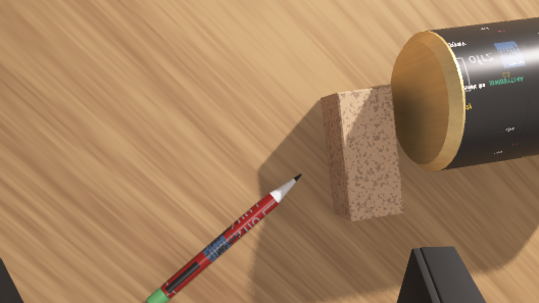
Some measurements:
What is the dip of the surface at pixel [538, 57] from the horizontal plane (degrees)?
roughly 21°
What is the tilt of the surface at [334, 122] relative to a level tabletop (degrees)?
roughly 90°
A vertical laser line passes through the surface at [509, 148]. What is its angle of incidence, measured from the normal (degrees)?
roughly 51°
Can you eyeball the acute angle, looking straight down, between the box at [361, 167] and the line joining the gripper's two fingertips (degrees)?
roughly 83°
